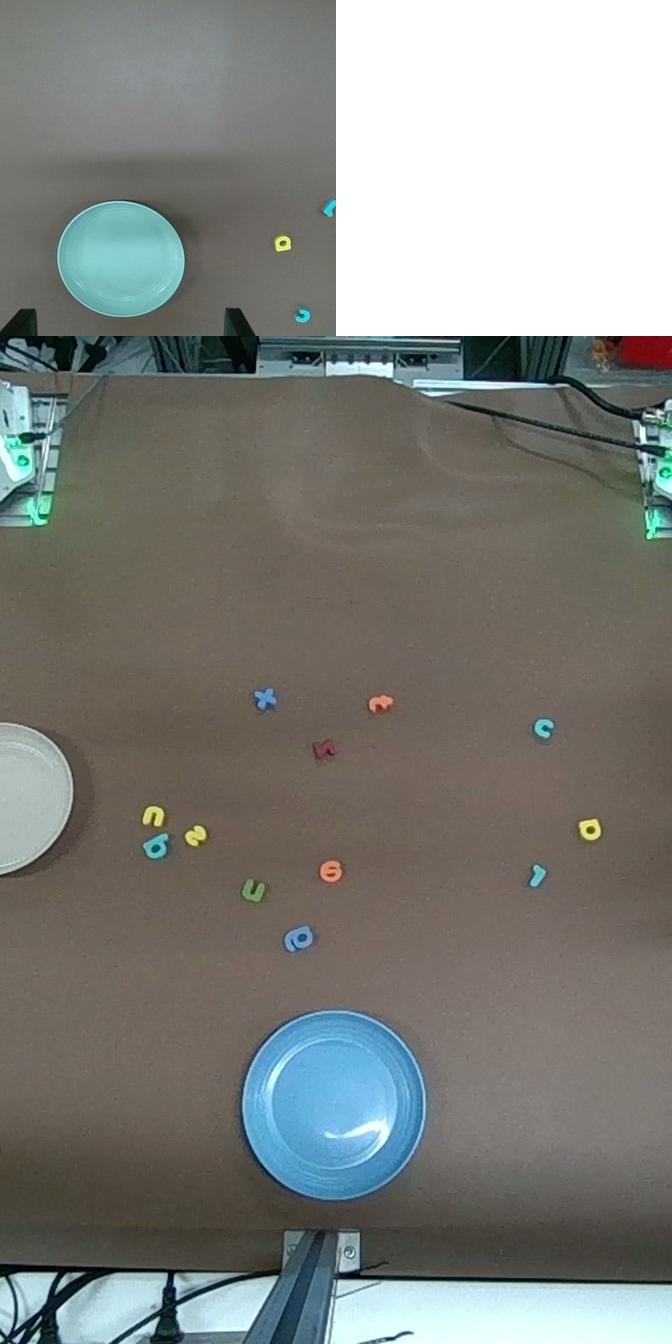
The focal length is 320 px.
Prompt: my fingertips and the green plate located at (x=120, y=258), less than 190 millimetres apart?
Response: No.

